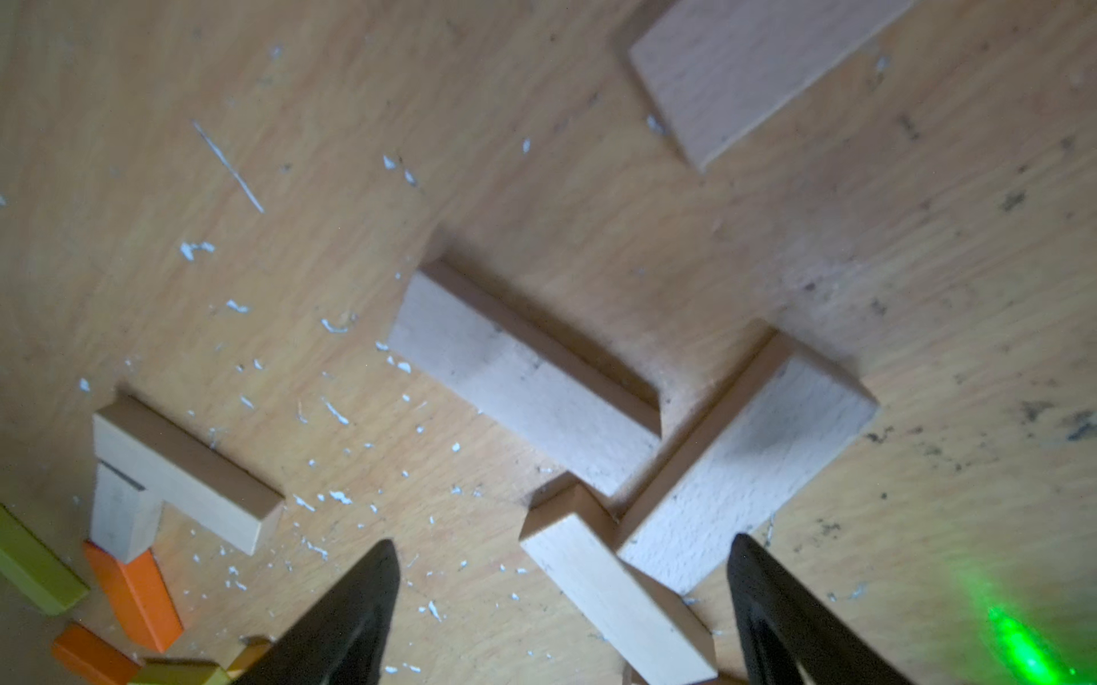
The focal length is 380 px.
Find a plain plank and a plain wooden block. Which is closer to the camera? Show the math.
Plain plank: pixel (725, 58), depth: about 8.1 cm
Plain wooden block: pixel (459, 334), depth: about 11.6 cm
Comparison: 8.1 < 11.6
Closer to the camera: plain plank
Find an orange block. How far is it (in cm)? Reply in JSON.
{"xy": [135, 588], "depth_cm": 23.5}
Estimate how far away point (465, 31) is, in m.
0.099
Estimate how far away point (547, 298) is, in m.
0.120
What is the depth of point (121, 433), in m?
0.176
